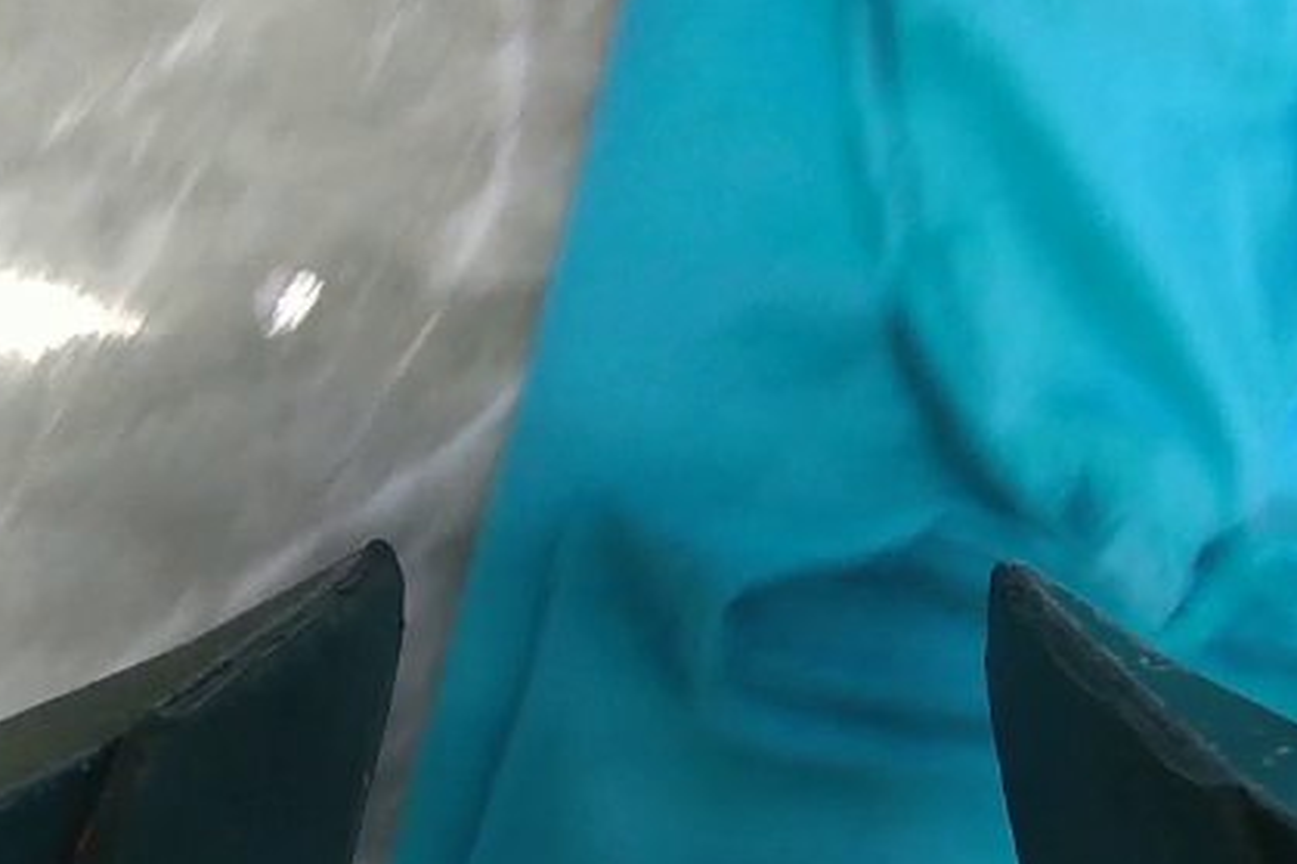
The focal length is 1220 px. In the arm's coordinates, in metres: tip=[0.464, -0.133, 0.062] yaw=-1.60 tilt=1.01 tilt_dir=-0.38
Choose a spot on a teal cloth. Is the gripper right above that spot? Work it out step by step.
Teal cloth: pixel (1047, 184)
Spot straight below the gripper: (586, 567)
Offset right in the picture ≈ 0.080 m
Offset up in the picture ≈ 0.066 m
Picture right, in the arm's axes = (cos(yaw), sin(yaw)) = (cos(-1.60), sin(-1.60)) = (-0.029, -1.000)
Picture up, in the arm's axes = (-sin(yaw), cos(yaw)) = (1.000, -0.029)
Move = offset right · picture right + offset up · picture up = 0.080 · (-0.029, -1.000) + 0.066 · (1.000, -0.029) = (0.064, -0.082) m
Target = tip + move = (0.464, -0.133) + (0.064, -0.082) = (0.528, -0.215) m
Length of the move = √(0.064² + (-0.082)²) = 0.104 m
Lined up (within 0.02 m)? 0.104 ≥ 0.02, so no
